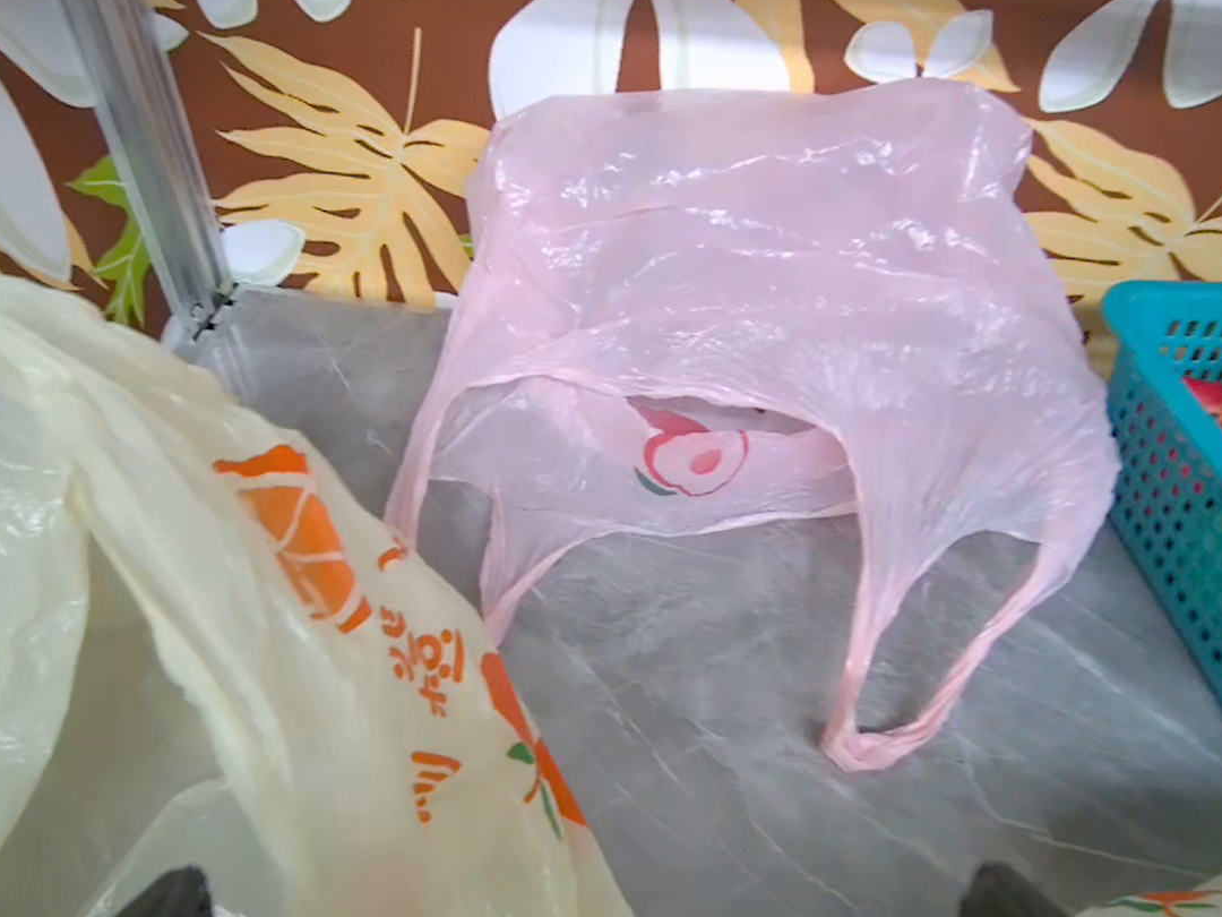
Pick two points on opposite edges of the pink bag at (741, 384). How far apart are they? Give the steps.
Physical span ≈ 33.3 cm
Edges: (455, 312), (1114, 479)
Span in the image = √((1114 − 455)² + (479 − 312)²) = 680 px
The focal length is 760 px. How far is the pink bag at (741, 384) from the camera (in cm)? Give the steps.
Distance = focal length × physical span / span in the image = 760 × 33.3 / 680 = 37.2 cm
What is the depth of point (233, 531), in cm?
15.3
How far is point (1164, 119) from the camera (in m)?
0.434
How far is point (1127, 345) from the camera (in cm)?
38.0
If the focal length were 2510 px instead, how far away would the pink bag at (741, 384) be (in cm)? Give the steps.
Distance = focal length × physical span / span in the image = 2510 × 33.3 / 680 = 122.9 cm
